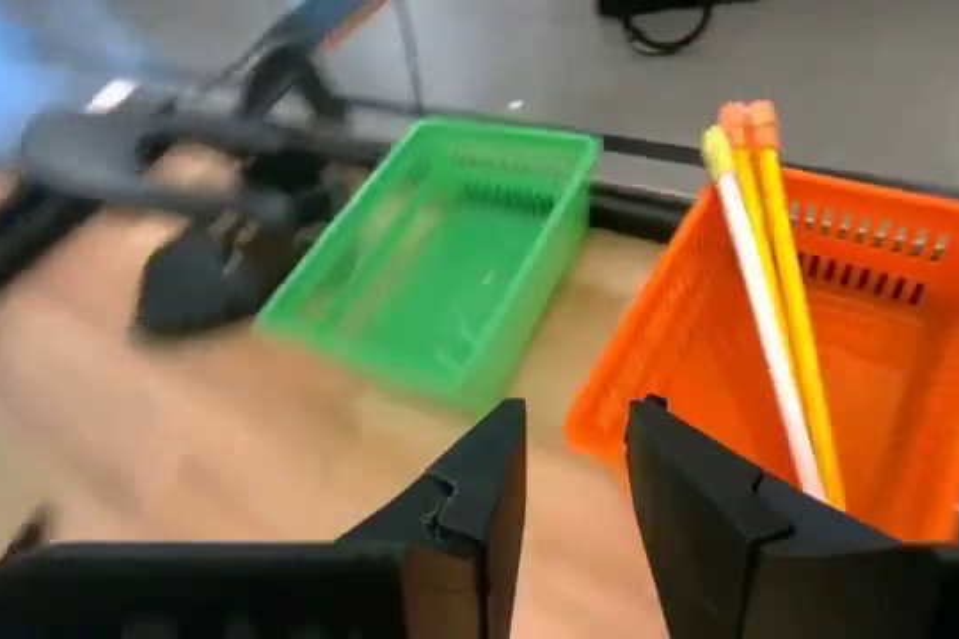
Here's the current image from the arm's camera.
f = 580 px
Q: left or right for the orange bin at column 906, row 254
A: Hmm, right.
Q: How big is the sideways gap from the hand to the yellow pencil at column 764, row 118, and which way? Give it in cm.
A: From here, 9.1 cm to the right.
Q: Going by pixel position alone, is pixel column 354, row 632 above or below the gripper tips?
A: Pixel column 354, row 632 appears below the gripper tips in the image.
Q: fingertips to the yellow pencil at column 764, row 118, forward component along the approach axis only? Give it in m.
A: Still 0.167 m.
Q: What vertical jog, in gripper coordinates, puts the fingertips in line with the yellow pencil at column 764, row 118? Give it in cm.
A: The gripper should go 5.1 cm up.
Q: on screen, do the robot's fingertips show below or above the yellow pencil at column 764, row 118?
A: The robot's fingertips appear below the yellow pencil at column 764, row 118 in the photo.
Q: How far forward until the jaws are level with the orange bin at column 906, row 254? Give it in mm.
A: Around 136 mm to go.
